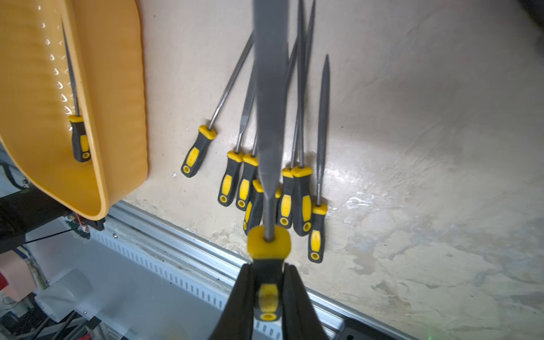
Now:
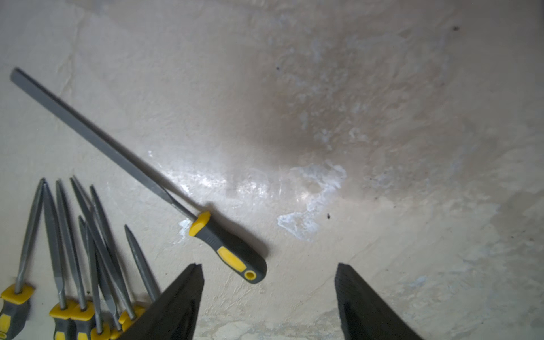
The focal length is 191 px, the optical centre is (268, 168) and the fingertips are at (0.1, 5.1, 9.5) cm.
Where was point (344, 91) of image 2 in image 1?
out of view
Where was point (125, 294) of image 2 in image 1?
[300, 142]
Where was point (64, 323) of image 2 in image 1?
[235, 168]
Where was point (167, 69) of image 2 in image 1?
out of view
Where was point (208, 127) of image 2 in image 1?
out of view
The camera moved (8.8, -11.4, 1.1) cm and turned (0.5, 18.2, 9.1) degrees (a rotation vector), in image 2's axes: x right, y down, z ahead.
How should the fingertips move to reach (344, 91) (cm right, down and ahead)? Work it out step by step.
Match in image 1: out of view, so can't triangulate
Depth by eye ≈ 10.2 cm
Right of the camera ≈ 4.0 cm
Down from the camera ≈ -3.8 cm
Offset = (right, down, depth) - fingertips = (4.0, -3.8, 10.2) - (0.1, 5.1, 9.5) = (3.9, -8.9, 0.7) cm
Would the fingertips close on that exact spot? no
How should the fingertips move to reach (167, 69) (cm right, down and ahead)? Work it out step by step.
Match in image 1: out of view, so can't triangulate
Depth by eye ≈ 9.8 cm
Right of the camera ≈ -5.2 cm
Down from the camera ≈ -4.7 cm
Offset = (right, down, depth) - fingertips = (-5.2, -4.7, 9.8) - (0.1, 5.1, 9.5) = (-5.3, -9.8, 0.3) cm
Would the fingertips close on that exact spot? no
